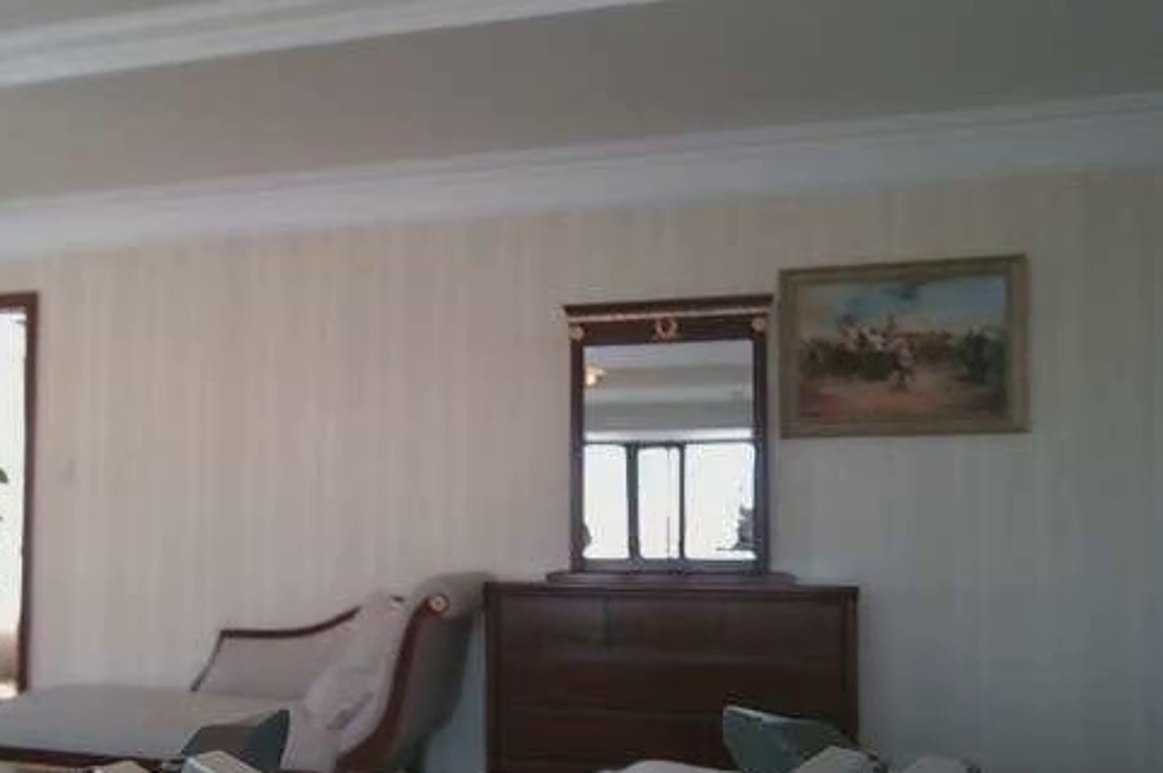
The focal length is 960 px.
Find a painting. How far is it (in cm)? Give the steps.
Location: (890, 346)
Opposite edges: (782, 348), (1023, 344)
Size in pixels = sqrt((1023 - 782)^2 + (348 - 344)^2) = 241 px
True size ≈ 79.9 cm
Depth = focal length * true size / size in pixels = 960 * 79.9 / 241 = 318.3 cm
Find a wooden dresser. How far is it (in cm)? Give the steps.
Location: (615, 672)
Opposite edges: (487, 681), (854, 681)
Size in pixels = 854 - 487 = 367 px
True size ≈ 115.1 cm
Depth = focal length * true size / size in pixels = 960 * 115.1 / 367 = 301.1 cm
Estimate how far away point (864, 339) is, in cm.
337.5
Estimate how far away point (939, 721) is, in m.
3.289
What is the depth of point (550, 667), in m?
3.131
